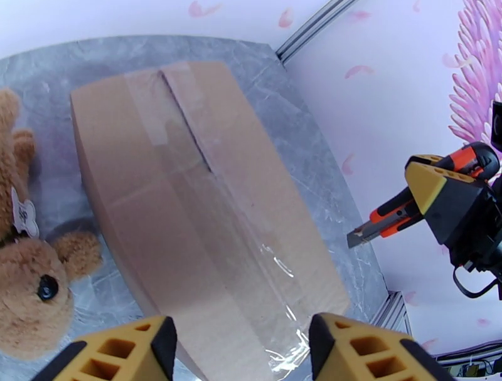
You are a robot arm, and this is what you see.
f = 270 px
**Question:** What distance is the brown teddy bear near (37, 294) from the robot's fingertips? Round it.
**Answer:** roughly 15 centimetres

